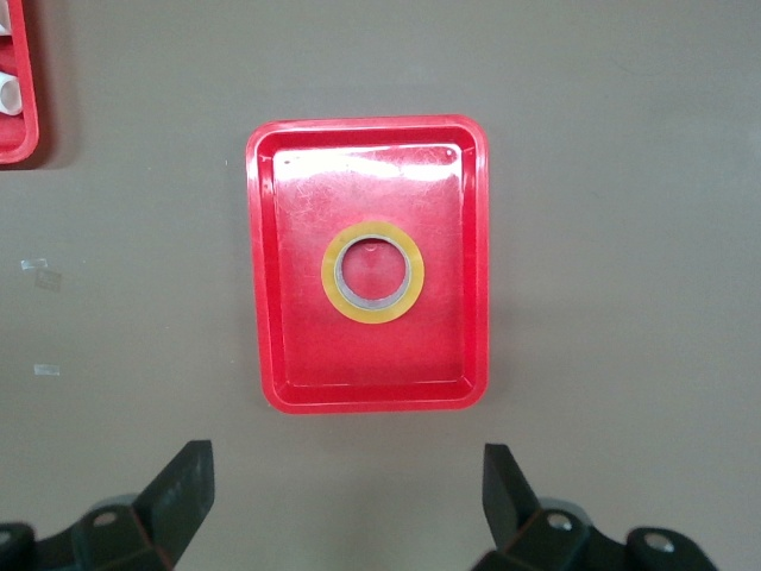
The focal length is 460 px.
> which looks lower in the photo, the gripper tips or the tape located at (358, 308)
the gripper tips
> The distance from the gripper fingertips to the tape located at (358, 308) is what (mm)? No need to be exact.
345 mm
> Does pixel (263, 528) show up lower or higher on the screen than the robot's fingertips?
lower
